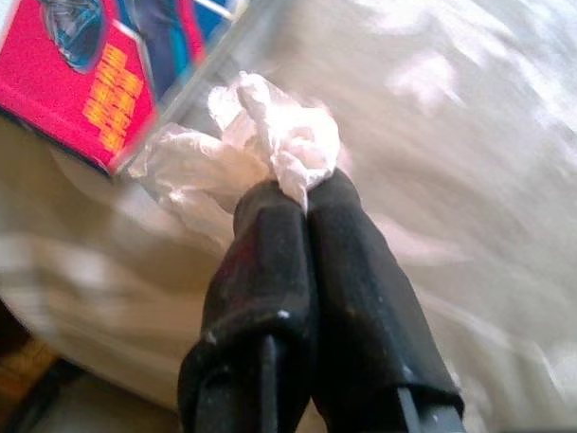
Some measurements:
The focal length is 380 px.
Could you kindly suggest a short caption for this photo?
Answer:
A gripper pinches a crumpled scrap above a pale covering.
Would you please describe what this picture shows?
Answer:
Two dark gripper fingers hold a crumpled, whitish, thin piece of material over a pale, wrinkled surface, with a red and blue item bearing yellow lettering at the top left.
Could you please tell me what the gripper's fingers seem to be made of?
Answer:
Rubber or plastic
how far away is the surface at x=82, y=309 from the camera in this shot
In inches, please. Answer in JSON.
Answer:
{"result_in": 6}
